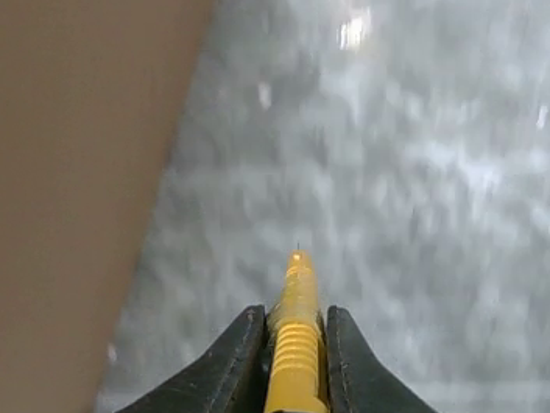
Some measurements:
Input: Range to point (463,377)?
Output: 27.5 centimetres.
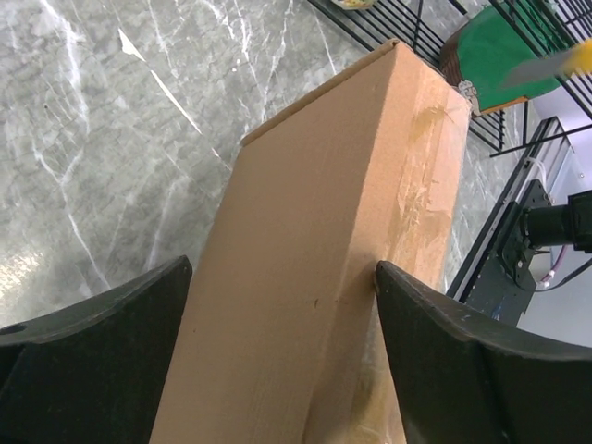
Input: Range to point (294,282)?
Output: 16.6 centimetres.
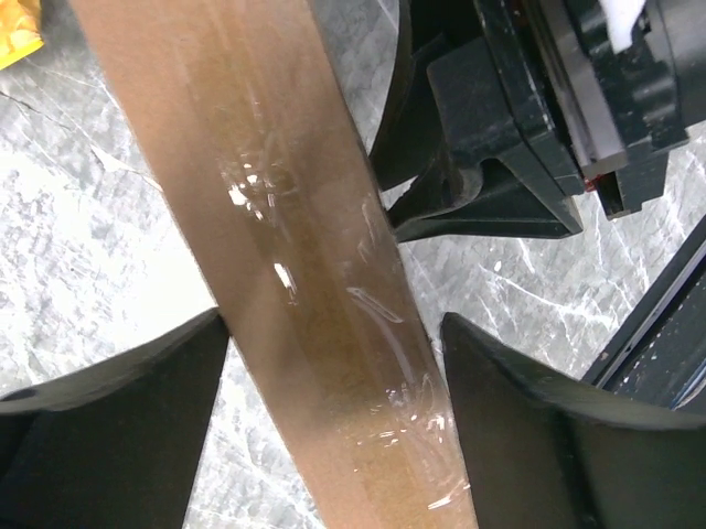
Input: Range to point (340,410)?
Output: 14.9 centimetres.
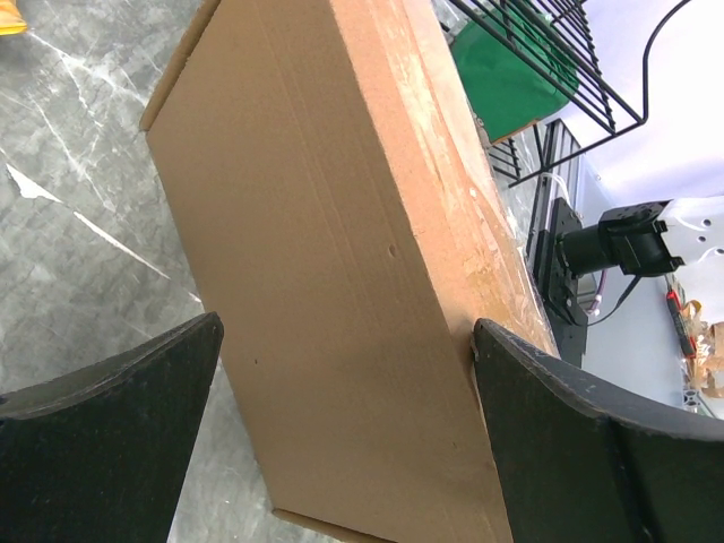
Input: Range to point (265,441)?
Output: 26.2 centimetres.
